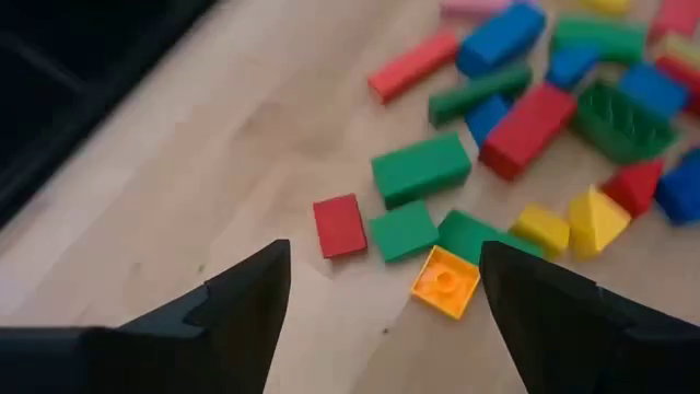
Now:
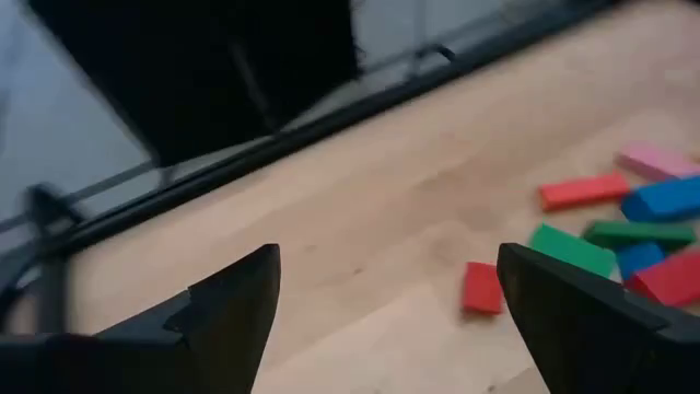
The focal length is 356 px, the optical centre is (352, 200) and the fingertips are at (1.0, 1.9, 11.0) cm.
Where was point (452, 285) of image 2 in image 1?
[311, 236]
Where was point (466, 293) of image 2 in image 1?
[322, 242]
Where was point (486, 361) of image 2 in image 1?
[371, 304]
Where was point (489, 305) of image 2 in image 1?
[352, 246]
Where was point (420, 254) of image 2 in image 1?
[263, 215]
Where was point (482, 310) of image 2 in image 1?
[348, 253]
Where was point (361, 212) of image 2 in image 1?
[181, 195]
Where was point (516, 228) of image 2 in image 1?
[358, 138]
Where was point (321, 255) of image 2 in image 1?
[152, 269]
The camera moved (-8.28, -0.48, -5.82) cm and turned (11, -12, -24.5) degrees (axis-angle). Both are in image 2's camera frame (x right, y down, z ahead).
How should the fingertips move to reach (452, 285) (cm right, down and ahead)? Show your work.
Same point in image 1: (311, 236)
Lens distortion: small
Corrected for the turn = (311, 236) rotated by (-11, 12, 24.5) degrees = (357, 300)
Parallax in x = 357 - 452 = -95 px
Pixels from centre = 357 - 352 = 5 px
Depth = (focal length · move right - pixels from centre · move ahead) / parallax = (356 · (-8.28) - 5 · (-5.82)) / (-95) = (-2947.68 - (-29.1)) / (-95) = -2918.58 / (-95) = 30.7 cm
Right of the camera = (x - centre x) · depth / focal length = (452 - 352) · 30.7 / 356 = 8.6 cm
Down from the camera = (y - centre y) · depth / focal length = (285 - 200) · 30.7 / 356 = 7.3 cm
Offset = (right, down, depth) - fingertips = (8.6, 7.3, 30.7) - (1.0, 1.9, 11.0) = (7.6, 5.4, 19.7) cm
Between the fingers? no
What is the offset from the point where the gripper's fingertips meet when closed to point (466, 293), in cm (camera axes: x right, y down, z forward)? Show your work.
Same point in image 1: (322, 242)
Lens distortion: small
Corrected for the turn = (322, 242) rotated by (-11, 12, 24.5) degrees = (365, 311)
Parallax in x = 365 - 466 = -101 px
Pixels from centre = 365 - 352 = 13 px
Depth = (focal length · move right - pixels from centre · move ahead) / parallax = (356 · (-8.28) - 13 · (-5.82)) / (-101) = (-2947.68 - (-75.66)) / (-101) = -2872.02 / (-101) = 28.4 cm
Right of the camera = (x - centre x) · depth / focal length = (466 - 352) · 28.4 / 356 = 9.1 cm
Down from the camera = (y - centre y) · depth / focal length = (293 - 200) · 28.4 / 356 = 7.4 cm
Offset = (right, down, depth) - fingertips = (9.1, 7.4, 28.4) - (1.0, 1.9, 11.0) = (8.1, 5.5, 17.4) cm
Between the fingers? no
